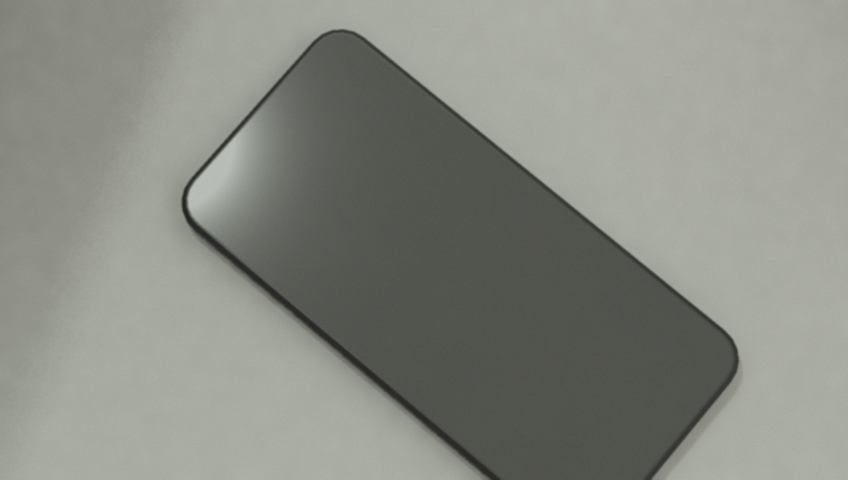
Input: is the spot at (x=415, y=116) closer than 29 centimeters to the camera
(Y/N)
Output: N
Input: Calculate the distance from the spot at (x=415, y=116) to the phone at (x=456, y=275). In cm, please.
Output: Best guess: 4.5 centimeters.
Input: Report the depth value at the phone at (x=456, y=275). In cm, please.
Output: About 55.1 centimeters from the camera.
Input: How far is the spot at (x=349, y=108) from me, looking through this camera in cm?
Output: The spot at (x=349, y=108) sits about 56.1 centimeters away.
Input: How far away from the viewer does the spot at (x=775, y=111) sit in cm?
Output: I'd say 56.9 centimeters.
